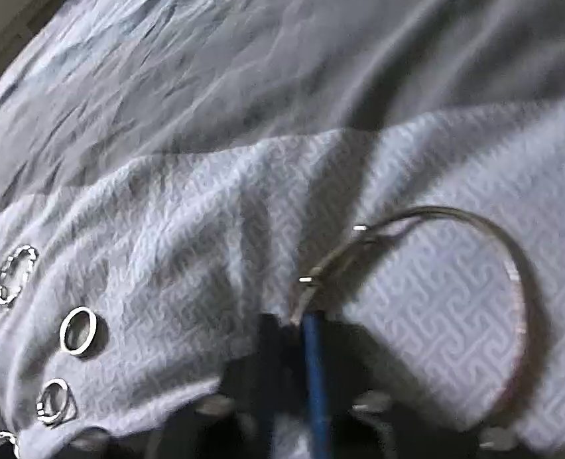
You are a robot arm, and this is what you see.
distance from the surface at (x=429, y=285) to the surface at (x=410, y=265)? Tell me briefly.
Roughly 0.8 cm in a straight line.
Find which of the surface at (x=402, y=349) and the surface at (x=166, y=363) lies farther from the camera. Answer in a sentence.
That would be the surface at (x=166, y=363).
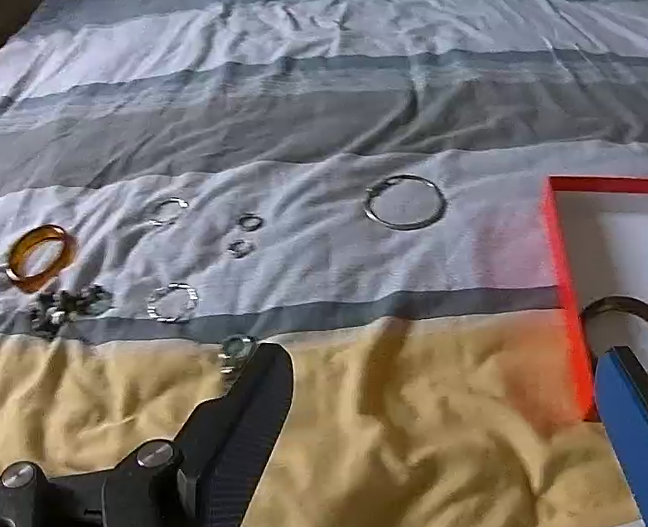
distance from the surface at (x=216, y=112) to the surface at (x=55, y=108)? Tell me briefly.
Roughly 28.8 cm in a straight line.
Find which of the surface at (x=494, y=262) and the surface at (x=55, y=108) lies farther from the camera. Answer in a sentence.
That would be the surface at (x=55, y=108).
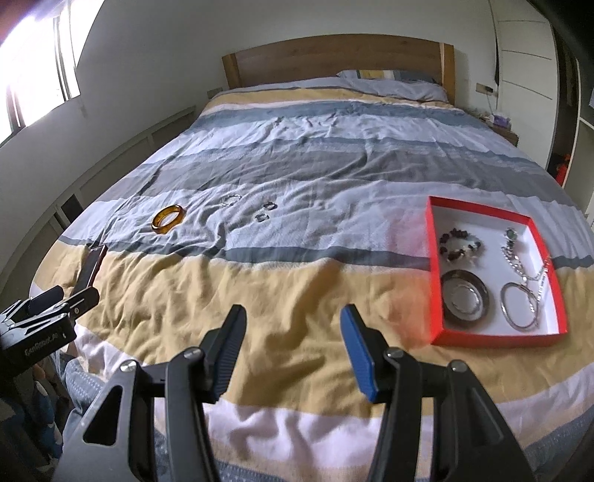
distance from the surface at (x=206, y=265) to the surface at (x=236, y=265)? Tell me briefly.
Roughly 4.7 cm in a straight line.
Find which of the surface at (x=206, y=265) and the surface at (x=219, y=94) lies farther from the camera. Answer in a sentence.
That would be the surface at (x=219, y=94).
